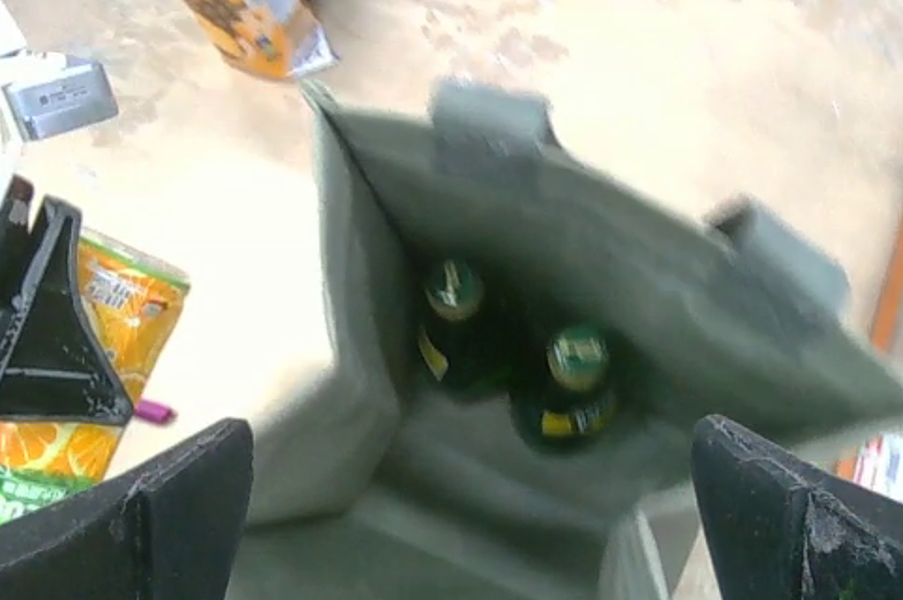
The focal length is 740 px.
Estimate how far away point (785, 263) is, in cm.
23.5
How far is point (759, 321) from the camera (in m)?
0.26
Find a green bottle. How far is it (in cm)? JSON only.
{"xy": [466, 345], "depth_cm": 41.3}
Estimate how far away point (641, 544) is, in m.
0.24
